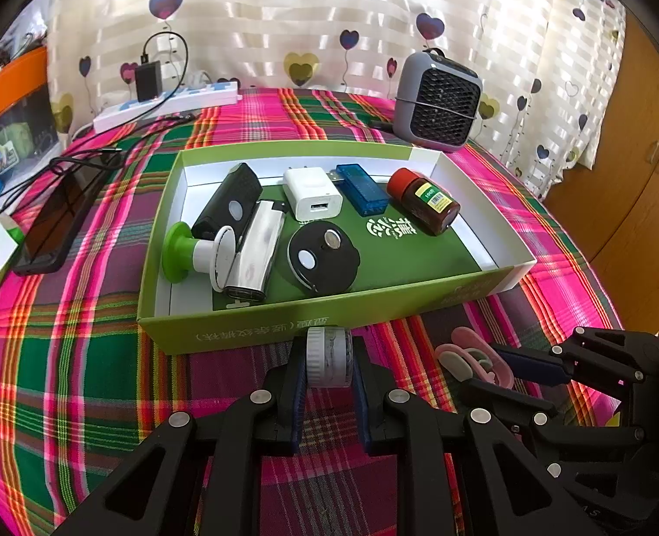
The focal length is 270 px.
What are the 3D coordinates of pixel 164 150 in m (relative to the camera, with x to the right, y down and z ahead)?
(-0.174, -0.126, 0.226)

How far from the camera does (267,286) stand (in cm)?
13.8

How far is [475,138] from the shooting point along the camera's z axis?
1.976 ft

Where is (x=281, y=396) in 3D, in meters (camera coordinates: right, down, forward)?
(-0.015, 0.041, 0.078)

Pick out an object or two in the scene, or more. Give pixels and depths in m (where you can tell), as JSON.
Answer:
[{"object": "brown bottle", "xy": [426, 201], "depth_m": 0.182}, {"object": "power strip", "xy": [165, 102], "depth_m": 0.294}, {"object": "wooden cabinet", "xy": [622, 154]}, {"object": "small white round jar", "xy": [329, 356], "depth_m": 0.102}, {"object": "black phone", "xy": [61, 215]}, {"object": "white charger", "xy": [312, 193], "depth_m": 0.170}]

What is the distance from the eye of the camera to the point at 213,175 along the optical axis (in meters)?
0.19

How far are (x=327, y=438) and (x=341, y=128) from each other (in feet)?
1.07

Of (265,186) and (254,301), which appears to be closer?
(254,301)

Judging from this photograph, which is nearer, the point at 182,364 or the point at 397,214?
the point at 182,364

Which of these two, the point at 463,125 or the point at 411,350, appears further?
the point at 463,125

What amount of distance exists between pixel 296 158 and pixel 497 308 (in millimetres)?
192

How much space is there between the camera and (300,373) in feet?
0.30

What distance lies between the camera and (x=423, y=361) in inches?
5.20

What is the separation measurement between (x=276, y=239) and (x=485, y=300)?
5.81 inches

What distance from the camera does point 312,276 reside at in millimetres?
131

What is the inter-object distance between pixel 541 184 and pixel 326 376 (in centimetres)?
99.5

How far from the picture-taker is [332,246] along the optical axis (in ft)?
0.47

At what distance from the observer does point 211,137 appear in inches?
9.82
